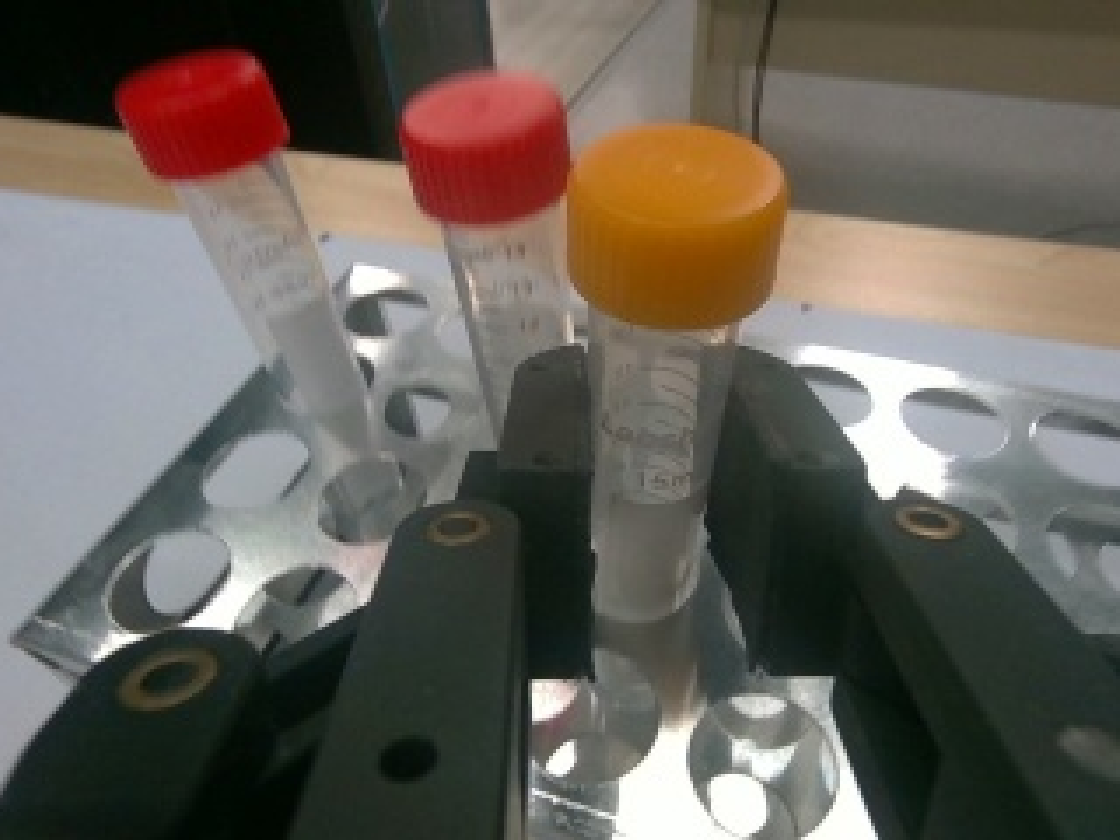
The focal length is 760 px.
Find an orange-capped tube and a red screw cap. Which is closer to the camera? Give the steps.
Orange-capped tube: at (673, 183), depth ≈ 6.1 cm
Red screw cap: at (194, 103), depth ≈ 10.3 cm
Depths: 6.1 < 10.3
Closer: orange-capped tube
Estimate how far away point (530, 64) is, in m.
2.25
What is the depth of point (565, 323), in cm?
9.9
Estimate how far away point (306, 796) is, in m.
0.05
